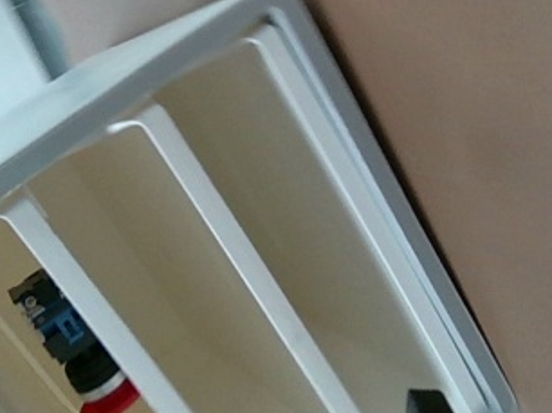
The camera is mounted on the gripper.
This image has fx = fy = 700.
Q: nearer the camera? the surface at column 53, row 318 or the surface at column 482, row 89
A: the surface at column 482, row 89
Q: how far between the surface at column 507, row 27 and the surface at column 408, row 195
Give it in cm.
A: roughly 14 centimetres
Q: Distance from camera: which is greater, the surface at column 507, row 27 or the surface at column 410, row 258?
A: the surface at column 410, row 258
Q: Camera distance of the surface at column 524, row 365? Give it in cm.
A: roughly 37 centimetres
